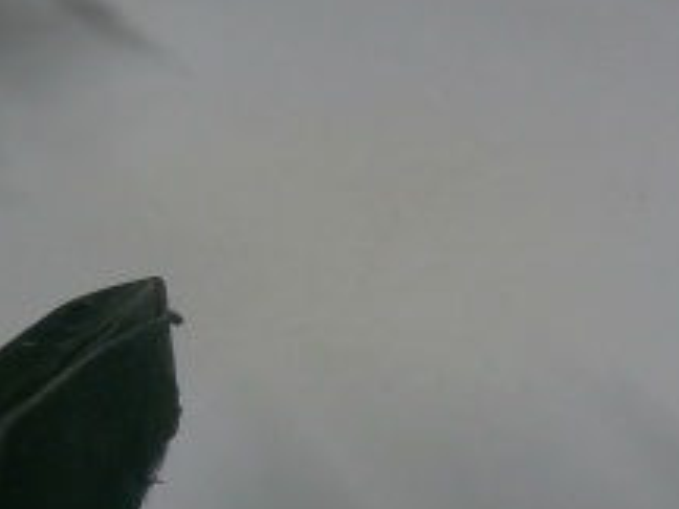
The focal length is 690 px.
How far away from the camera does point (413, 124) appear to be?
28.8cm

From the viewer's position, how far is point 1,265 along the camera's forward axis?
0.776 ft

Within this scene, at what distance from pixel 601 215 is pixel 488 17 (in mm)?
177

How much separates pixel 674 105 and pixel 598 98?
33 mm

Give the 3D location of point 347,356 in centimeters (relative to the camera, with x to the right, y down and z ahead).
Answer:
(0.3, 2.9, 19.6)

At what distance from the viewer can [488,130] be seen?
0.280 metres

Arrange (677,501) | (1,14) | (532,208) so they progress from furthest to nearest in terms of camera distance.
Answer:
1. (1,14)
2. (532,208)
3. (677,501)

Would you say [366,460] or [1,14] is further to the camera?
[1,14]

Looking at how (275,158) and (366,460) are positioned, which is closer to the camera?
(366,460)

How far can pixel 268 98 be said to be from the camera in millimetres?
311

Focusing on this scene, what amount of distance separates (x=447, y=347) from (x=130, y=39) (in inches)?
10.02

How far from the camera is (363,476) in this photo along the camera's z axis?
166 mm

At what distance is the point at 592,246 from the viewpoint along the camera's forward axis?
222 mm

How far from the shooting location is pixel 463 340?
0.642ft

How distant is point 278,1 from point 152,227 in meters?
0.202

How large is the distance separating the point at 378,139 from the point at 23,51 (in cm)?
19.2

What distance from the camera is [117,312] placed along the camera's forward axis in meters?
0.080

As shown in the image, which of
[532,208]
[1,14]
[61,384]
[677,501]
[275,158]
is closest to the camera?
[61,384]

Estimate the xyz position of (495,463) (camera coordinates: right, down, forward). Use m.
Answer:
(0.039, 0.052, 0.165)

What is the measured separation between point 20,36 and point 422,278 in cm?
26.9

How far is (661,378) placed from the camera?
17.8 centimetres

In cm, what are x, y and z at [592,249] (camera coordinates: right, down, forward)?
(8.5, -0.2, 22.0)

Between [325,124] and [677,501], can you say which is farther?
[325,124]
